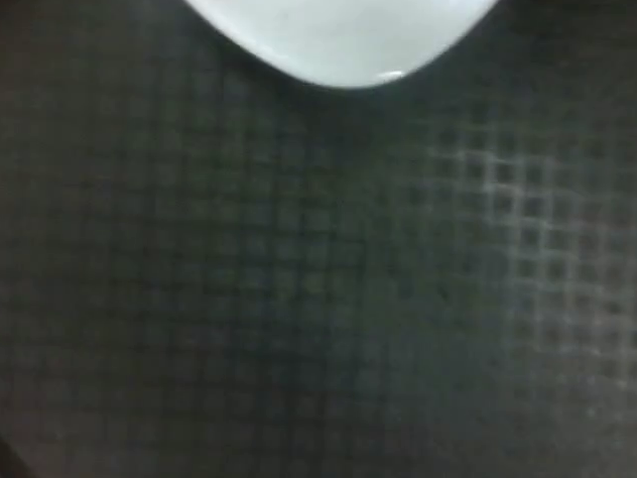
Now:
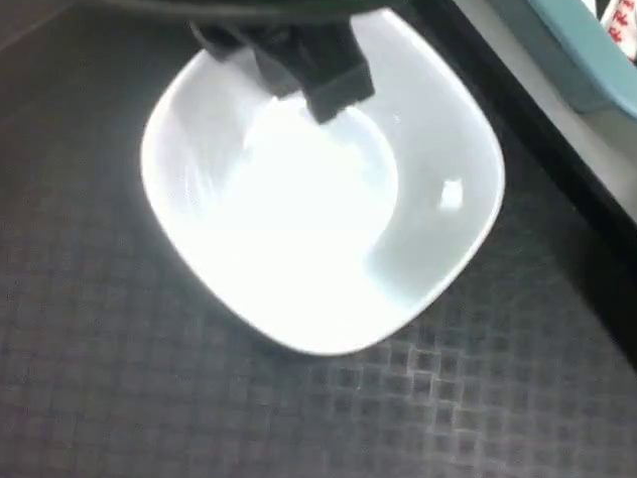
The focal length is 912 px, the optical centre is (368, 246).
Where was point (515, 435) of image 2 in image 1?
[613, 254]
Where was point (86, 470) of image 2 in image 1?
[127, 308]
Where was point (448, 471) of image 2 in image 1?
[535, 297]
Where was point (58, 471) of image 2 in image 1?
[97, 310]
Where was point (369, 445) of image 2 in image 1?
[444, 271]
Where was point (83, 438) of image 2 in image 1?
[120, 273]
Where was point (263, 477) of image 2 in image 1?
[325, 310]
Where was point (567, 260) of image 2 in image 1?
out of view
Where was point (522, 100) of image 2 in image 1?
out of view
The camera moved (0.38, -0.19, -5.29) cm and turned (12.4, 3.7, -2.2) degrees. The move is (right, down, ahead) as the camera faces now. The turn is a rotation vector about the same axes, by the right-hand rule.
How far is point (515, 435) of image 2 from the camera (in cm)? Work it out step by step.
In image 1: (613, 254)
Lens distortion: small
Without the rotation = (613, 254) rotated by (-12.4, -3.7, 2.2) degrees = (552, 462)
Parallax in x = 552 − 515 = 37 px
Pixels from centre = 552 − 368 = 184 px
Depth = (focal length × move right − pixels from centre × move ahead) ÷ parallax = (912 × 0.38 − 184 × (-5.29)) ÷ 37 = (346.56 − (-973.36)) ÷ 37 = 1319.92 ÷ 37 = 35.7 cm
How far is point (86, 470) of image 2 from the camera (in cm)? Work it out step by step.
In image 1: (127, 308)
Lens distortion: small
Without the rotation = (127, 308) rotated by (-12.4, -3.7, 2.2) degrees = (46, 505)
Parallax in x = 46 − 86 = -40 px
Pixels from centre = 46 − 368 = -322 px
Depth = (focal length × move right − pixels from centre × move ahead) ÷ parallax = (912 × 0.38 − (-322) × (-5.29)) ÷ (-40) = (346.56 − 1703.38) ÷ (-40) = -1356.82 ÷ (-40) = 33.9 cm
